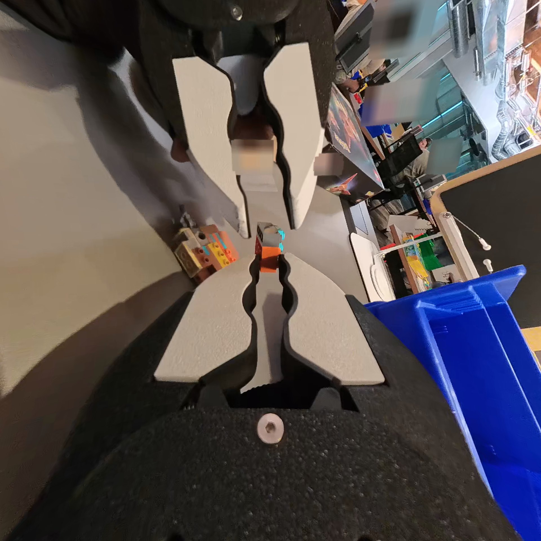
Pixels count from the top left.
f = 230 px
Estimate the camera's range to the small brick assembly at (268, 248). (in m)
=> 0.131 m.
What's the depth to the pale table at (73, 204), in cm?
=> 13.9 cm.
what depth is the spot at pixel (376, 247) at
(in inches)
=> 23.8 in.
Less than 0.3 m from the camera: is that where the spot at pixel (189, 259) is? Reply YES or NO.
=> YES.
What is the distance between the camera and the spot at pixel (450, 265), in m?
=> 3.452 m.
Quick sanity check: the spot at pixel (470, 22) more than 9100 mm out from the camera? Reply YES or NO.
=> NO.
